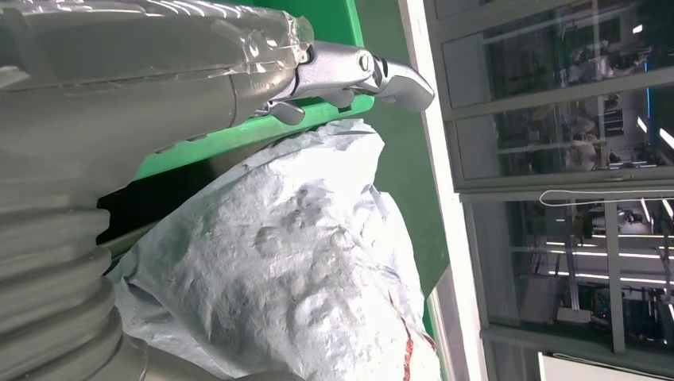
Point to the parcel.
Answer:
(285, 270)

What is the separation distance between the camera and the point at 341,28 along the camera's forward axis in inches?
13.17
